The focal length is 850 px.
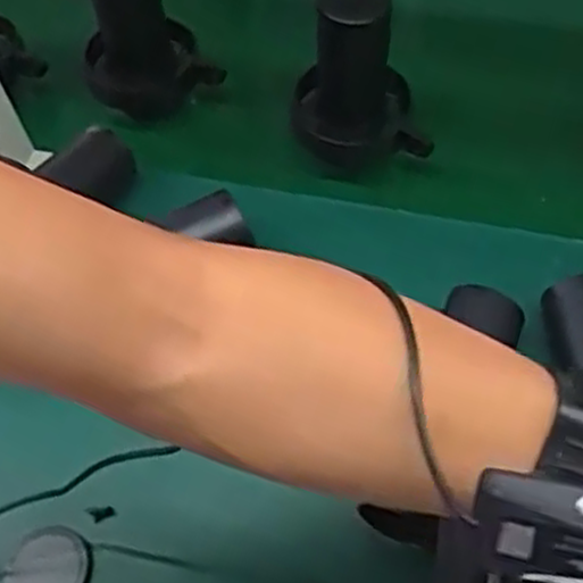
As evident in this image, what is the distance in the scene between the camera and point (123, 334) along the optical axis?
0.290 metres

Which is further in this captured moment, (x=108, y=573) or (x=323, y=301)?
(x=108, y=573)

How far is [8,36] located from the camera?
0.810 meters

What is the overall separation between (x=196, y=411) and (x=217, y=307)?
37 mm

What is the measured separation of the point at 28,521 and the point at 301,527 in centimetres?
17.4

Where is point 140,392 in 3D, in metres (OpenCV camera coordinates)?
(-0.051, 0.034, 0.302)

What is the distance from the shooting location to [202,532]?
22.21 inches

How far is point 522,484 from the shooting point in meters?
0.293

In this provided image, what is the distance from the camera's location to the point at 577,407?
1.039ft

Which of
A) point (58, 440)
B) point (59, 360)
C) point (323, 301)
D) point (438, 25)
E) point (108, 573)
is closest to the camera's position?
point (59, 360)

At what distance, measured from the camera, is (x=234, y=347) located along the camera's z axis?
0.300 meters

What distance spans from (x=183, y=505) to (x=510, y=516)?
0.327 meters

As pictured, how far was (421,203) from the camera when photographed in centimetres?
68.3

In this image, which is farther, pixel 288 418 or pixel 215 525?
pixel 215 525

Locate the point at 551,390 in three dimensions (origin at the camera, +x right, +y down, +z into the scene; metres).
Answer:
(0.097, 0.036, 0.319)

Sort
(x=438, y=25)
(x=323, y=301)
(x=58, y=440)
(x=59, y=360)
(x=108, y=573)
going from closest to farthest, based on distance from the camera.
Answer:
1. (x=59, y=360)
2. (x=323, y=301)
3. (x=108, y=573)
4. (x=58, y=440)
5. (x=438, y=25)

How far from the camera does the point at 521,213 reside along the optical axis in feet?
2.165

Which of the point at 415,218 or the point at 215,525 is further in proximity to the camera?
the point at 415,218

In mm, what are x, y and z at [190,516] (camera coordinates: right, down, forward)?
(-63, 141, 571)

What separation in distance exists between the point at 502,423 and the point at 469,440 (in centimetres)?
1.5

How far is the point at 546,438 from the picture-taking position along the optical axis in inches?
12.27

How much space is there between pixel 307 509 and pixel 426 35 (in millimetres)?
490

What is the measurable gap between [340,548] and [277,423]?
0.850 feet
